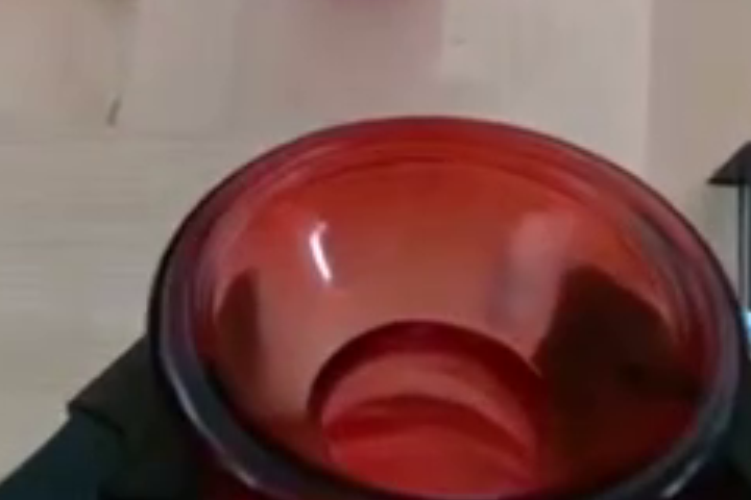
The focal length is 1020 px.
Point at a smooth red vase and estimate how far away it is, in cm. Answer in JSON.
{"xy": [445, 317], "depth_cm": 10.8}
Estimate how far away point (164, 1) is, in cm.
49.3
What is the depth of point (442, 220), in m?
0.11
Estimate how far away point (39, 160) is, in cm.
31.5
